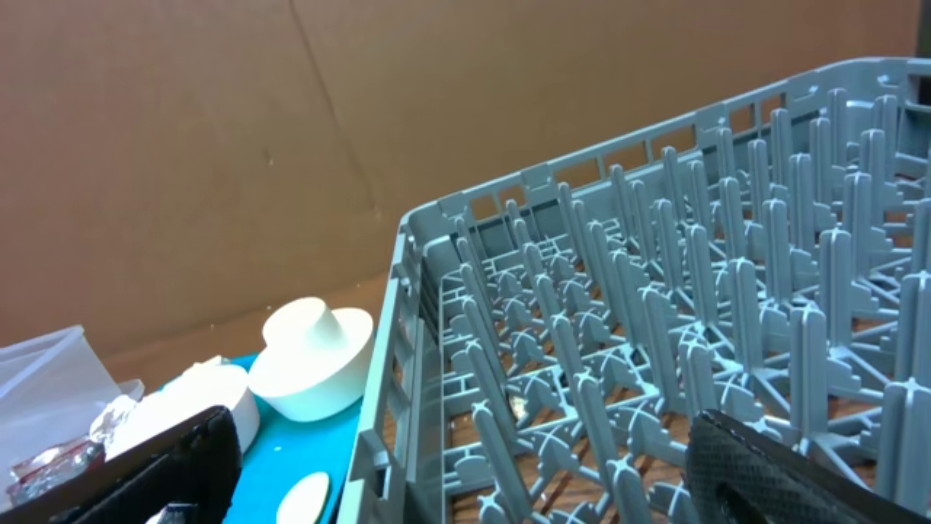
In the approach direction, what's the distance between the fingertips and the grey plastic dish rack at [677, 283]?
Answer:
26.7 cm ahead.
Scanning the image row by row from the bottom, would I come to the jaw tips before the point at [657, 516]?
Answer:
No.
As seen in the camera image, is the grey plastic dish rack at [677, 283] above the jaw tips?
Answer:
Yes.
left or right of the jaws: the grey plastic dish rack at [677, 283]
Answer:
Right, that's it.
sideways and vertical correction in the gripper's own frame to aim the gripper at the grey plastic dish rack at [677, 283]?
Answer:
Go 17.2 cm right and 10.3 cm down.
